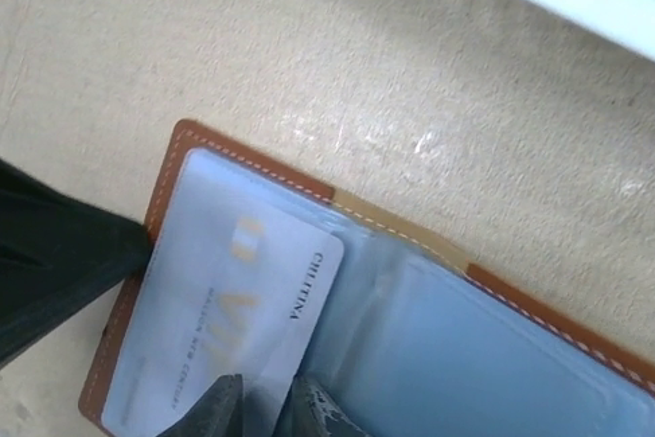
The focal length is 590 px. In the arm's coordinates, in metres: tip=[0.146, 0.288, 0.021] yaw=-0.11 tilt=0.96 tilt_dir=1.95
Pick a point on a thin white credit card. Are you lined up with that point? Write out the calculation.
Thin white credit card: pixel (238, 277)
Where the gripper would land if lowered straight down: (269, 393)
Gap right in the image: about -0.008 m
Gap up in the image: about 0.030 m
Image right, in the arm's axes = (cos(yaw), sin(yaw)) = (cos(-0.11), sin(-0.11)) = (0.994, -0.110)
Image up, in the arm's axes = (-sin(yaw), cos(yaw)) = (0.110, 0.994)
Move = gap right * image right + gap up * image up = -0.008 * (0.994, -0.110) + 0.030 * (0.110, 0.994) = (-0.005, 0.031) m
Target = tip + move = (0.146, 0.288) + (-0.005, 0.031) = (0.141, 0.319) m
Distance to move = sqrt((-0.005)^2 + 0.031^2) = 0.031 m
Lined up (within 0.02 m)? 0.031 >= 0.02, so no
